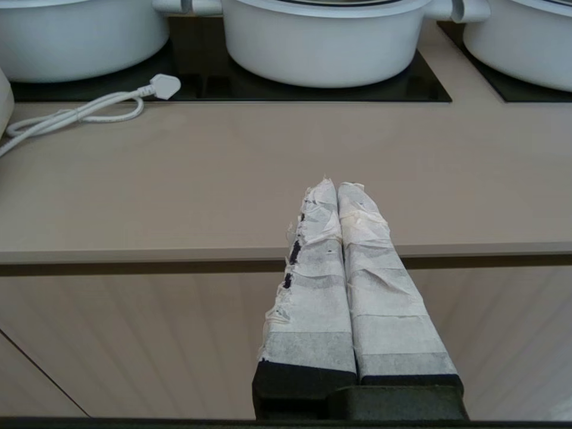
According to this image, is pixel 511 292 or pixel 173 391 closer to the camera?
pixel 511 292

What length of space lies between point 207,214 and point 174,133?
15.4 centimetres

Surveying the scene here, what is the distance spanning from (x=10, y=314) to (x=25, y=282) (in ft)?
0.23

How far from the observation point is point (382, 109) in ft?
1.77

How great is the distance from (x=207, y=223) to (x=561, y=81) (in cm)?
56.3

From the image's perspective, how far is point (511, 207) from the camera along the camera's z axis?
1.316 ft

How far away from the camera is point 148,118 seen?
20.56 inches

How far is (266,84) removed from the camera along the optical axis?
23.09 inches

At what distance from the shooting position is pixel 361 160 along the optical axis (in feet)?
1.51

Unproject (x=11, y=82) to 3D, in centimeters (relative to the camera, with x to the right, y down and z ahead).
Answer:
(-40.1, -19.3, 58.7)

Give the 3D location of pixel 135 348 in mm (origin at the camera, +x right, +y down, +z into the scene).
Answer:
(-187, 168, 491)

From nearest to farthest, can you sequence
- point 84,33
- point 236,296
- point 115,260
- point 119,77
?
point 115,260 → point 236,296 → point 84,33 → point 119,77

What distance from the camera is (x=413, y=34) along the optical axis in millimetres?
568

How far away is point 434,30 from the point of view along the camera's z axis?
29.64 inches

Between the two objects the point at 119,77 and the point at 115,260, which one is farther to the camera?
the point at 119,77

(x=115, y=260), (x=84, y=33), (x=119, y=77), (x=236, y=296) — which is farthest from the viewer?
(x=119, y=77)

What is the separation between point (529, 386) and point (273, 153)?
565 millimetres

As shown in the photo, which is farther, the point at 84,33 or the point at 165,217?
the point at 84,33

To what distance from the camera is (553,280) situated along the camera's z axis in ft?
1.32

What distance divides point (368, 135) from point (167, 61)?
36.2cm

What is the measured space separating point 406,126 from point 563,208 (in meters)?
0.21

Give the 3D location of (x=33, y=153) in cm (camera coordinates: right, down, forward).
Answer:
(-29.7, -7.2, 47.3)

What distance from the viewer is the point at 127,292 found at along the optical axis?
0.41 m
